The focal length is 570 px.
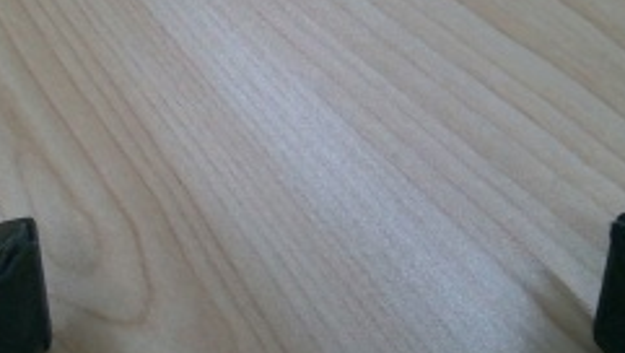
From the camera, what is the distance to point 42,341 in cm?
8.8

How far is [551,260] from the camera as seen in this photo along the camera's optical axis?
0.104 m

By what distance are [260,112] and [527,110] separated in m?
0.055

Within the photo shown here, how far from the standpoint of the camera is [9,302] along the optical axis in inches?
2.73

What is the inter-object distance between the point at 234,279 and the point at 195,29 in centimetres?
5.9

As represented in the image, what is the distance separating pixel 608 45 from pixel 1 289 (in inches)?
5.08

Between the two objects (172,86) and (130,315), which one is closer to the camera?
(130,315)

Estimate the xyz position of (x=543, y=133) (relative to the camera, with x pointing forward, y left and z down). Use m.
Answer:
(0.118, -0.046, -0.009)

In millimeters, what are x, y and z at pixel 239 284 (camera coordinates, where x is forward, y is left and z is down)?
(98, 13, 19)

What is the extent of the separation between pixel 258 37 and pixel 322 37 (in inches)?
0.57

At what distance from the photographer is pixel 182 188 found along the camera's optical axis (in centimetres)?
10.6

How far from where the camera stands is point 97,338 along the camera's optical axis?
9.1 centimetres

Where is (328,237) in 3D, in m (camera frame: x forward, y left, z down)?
(0.104, -0.003, 0.011)

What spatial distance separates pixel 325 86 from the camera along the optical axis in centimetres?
12.0

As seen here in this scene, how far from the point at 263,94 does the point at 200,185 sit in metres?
0.024

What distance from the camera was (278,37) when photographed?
0.413ft

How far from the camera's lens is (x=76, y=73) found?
118 mm

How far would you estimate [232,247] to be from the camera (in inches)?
3.98

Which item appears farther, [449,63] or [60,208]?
[449,63]

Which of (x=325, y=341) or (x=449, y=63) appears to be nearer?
(x=325, y=341)

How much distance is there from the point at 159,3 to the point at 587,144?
3.81 inches
